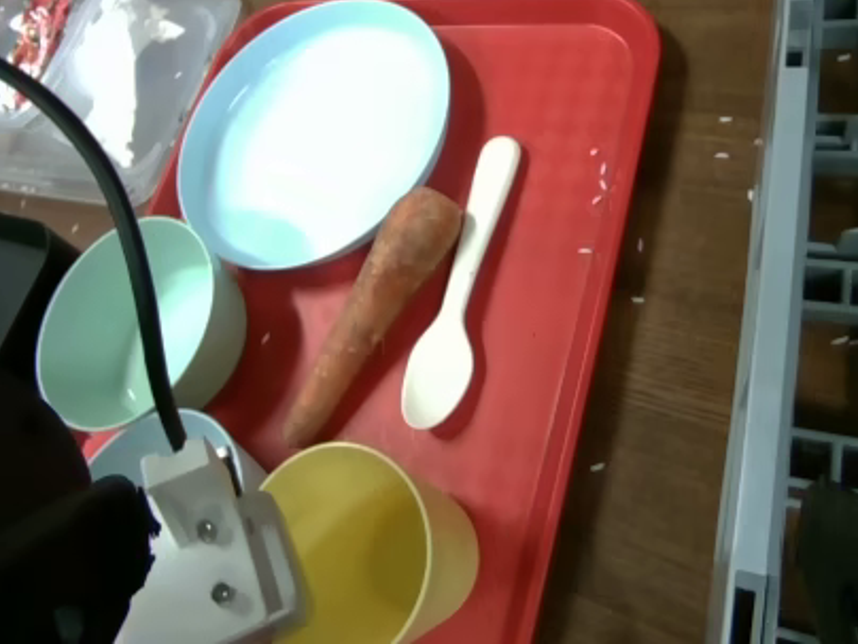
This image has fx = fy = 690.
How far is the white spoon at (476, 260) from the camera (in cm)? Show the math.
Real span ≈ 15.3 cm
Edge pixels: (419, 427), (517, 144)
Apparent span = √((517 - 419)² + (427 - 144)²) = 299 px
Depth = focal length · real span / apparent span = 690 · 15.3 / 299 = 35.3 cm
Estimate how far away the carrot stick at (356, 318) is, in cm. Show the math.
Real span ≈ 13.0 cm
Edge pixels: (289, 412), (444, 197)
Apparent span = √((444 - 289)² + (412 - 197)²) = 265 px
Depth = focal length · real span / apparent span = 690 · 13.0 / 265 = 33.8 cm
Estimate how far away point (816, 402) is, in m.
0.278
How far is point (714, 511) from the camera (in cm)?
27.6
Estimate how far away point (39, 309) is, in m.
0.414
